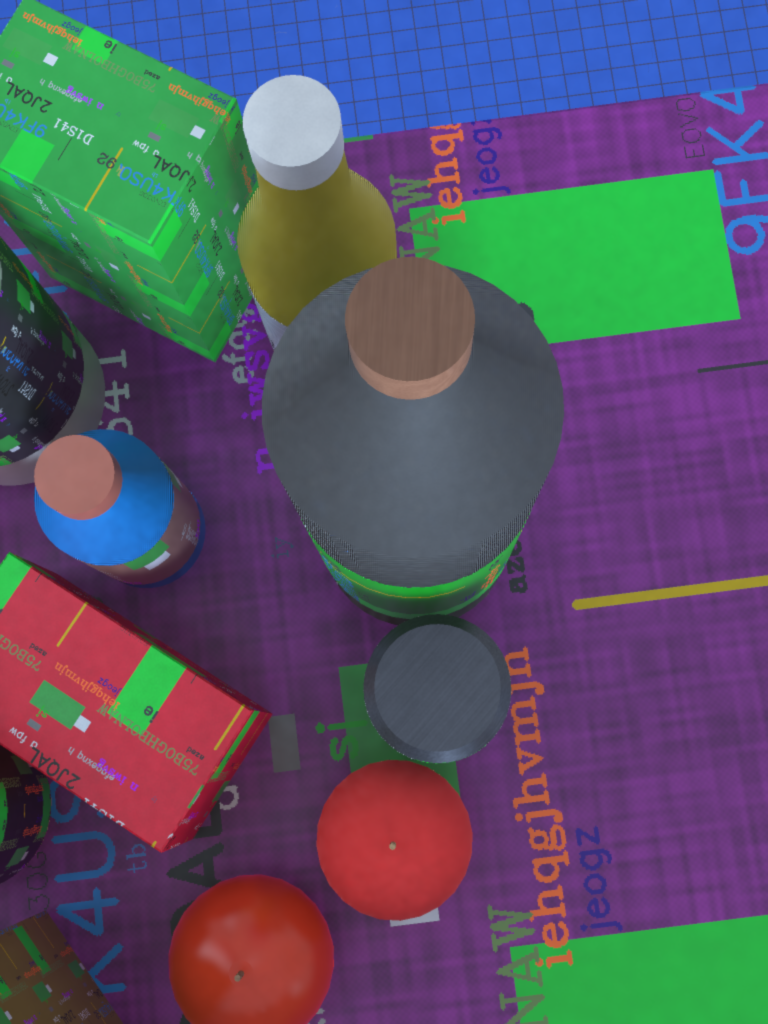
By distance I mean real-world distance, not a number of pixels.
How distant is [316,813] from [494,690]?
161 mm

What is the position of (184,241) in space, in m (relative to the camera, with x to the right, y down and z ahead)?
(-0.078, -0.106, 0.501)

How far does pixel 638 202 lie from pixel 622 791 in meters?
0.28

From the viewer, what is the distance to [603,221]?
62.5cm

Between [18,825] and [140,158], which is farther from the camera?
[18,825]

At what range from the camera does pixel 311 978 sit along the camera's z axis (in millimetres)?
517

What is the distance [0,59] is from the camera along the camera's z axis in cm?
48.4

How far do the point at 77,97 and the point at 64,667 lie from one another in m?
0.22

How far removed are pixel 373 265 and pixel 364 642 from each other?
0.639 feet

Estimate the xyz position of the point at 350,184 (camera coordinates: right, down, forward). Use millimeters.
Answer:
(-11, -111, 434)

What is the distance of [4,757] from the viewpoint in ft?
1.77

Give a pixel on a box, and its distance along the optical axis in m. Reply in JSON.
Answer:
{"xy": [124, 177], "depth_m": 0.474}

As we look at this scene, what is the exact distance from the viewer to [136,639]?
0.52 m

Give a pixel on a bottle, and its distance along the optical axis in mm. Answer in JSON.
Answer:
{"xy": [413, 432], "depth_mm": 323}

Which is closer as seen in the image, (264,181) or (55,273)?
(264,181)

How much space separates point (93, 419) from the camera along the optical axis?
0.60 meters

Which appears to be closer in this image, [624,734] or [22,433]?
[22,433]

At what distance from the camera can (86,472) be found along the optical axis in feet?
1.56

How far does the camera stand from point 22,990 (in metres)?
0.49
